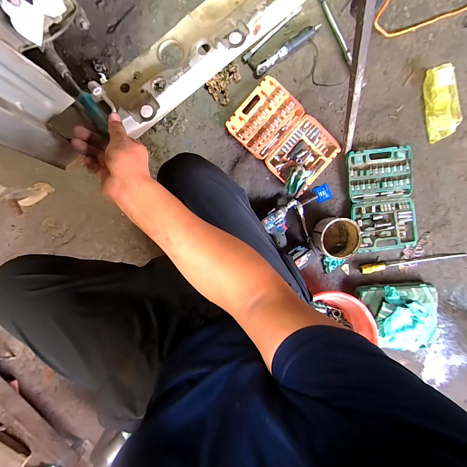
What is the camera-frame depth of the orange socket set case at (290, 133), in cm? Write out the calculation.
Edge pixels: (244, 99), (323, 171)
Real size across the view ≈ 40.5 cm
Apparent size = √((323 - 244)² + (171 - 99)²) = 107 px
Focal length ≈ 240 px
Distance from the camera = focal length · real size / apparent size = 240 · 40.5 / 107 = 90.8 cm
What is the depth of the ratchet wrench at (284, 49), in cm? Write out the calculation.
Edge pixels: (254, 75), (320, 24)
Real size across the view ≈ 30.3 cm
Apparent size = √((320 - 254)² + (75 - 24)²) = 83 px
Distance from the camera = focal length · real size / apparent size = 240 · 30.3 / 83 = 87.6 cm
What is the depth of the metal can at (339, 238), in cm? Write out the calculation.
Edge pixels: (312, 237), (360, 237)
Real size across the view ≈ 18.8 cm
Apparent size = 360 - 312 = 48 px
Distance from the camera = focal length · real size / apparent size = 240 · 18.8 / 48 = 94.0 cm
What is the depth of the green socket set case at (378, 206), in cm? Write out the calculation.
Edge pixels: (378, 148), (385, 250)
Real size across the view ≈ 40.1 cm
Apparent size = √((385 - 378)² + (250 - 148)²) = 102 px
Distance from the camera = focal length · real size / apparent size = 240 · 40.1 / 102 = 94.4 cm
